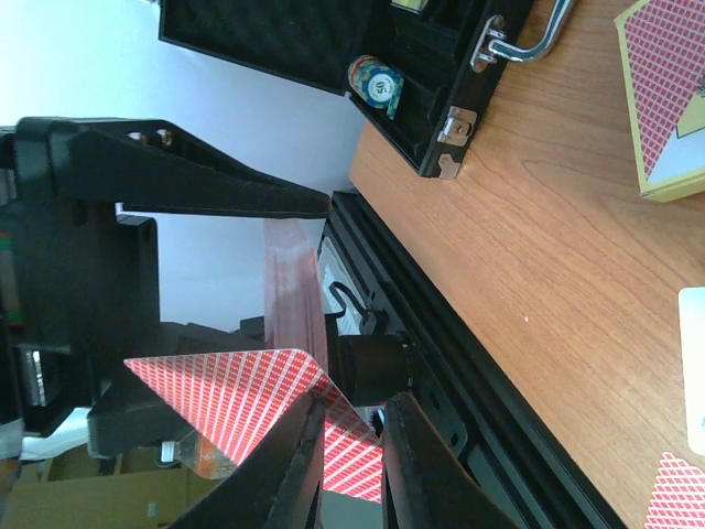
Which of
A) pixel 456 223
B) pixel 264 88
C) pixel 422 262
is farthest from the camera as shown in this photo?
pixel 264 88

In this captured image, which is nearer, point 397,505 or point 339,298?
point 397,505

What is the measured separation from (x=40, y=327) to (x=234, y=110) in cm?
44.4

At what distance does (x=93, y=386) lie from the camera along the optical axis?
0.468 ft

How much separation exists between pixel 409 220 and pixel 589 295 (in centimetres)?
20.4

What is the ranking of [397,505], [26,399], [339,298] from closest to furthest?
[397,505] → [26,399] → [339,298]

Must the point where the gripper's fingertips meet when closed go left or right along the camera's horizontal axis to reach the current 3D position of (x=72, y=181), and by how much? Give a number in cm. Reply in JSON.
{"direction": "left", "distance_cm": 7.7}

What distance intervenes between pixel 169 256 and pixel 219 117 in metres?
0.214

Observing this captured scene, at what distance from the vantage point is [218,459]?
0.679 m

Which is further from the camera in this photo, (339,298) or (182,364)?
(339,298)

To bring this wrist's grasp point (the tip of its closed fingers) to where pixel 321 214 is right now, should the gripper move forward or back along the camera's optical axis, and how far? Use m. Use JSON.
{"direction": "forward", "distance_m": 0.048}

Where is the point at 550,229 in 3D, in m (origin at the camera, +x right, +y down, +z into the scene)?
(0.119, -0.020, 0.260)

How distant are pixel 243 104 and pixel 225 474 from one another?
57.0 cm

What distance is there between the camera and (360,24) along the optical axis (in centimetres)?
45.5

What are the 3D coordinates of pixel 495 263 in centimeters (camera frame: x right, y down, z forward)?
(9.9, 0.0, 30.2)

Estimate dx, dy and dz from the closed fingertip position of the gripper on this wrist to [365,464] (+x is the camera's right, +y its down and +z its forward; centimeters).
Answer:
(0.2, 1.5, 0.9)

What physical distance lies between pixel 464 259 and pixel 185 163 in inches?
9.76

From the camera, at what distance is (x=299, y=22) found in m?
0.456

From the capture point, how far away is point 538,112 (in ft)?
0.901

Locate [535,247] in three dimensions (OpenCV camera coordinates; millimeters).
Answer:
(115, -10, 270)

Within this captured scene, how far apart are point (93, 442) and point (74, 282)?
5.4 cm

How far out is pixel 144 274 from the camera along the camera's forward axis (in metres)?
0.175

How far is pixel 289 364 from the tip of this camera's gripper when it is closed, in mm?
19

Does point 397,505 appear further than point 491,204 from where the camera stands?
No

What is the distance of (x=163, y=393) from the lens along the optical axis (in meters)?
0.131

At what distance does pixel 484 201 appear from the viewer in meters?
0.318

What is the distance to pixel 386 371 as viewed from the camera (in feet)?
1.194
